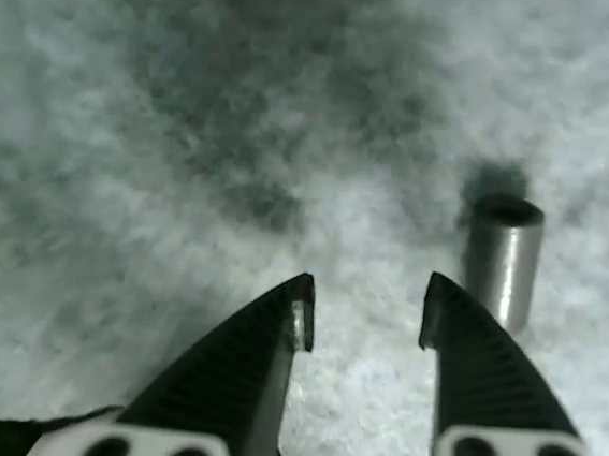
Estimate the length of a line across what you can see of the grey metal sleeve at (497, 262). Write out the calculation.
Real size ≈ 1.9 cm
Edges: (465, 257), (536, 269)
Size in pixels = sqrt((536 - 465)^2 + (269 - 257)^2) = 72 px
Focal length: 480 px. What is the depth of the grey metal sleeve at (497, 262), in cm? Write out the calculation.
Distance from the camera = focal length * real size / size in pixels = 480 * 1.9 / 72 = 12.7 cm
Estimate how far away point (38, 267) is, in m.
0.142
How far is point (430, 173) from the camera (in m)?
0.128
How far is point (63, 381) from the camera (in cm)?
16.2
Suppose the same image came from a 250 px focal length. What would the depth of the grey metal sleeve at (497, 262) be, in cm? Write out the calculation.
Distance from the camera = focal length * real size / size in pixels = 250 * 1.9 / 72 = 6.6 cm
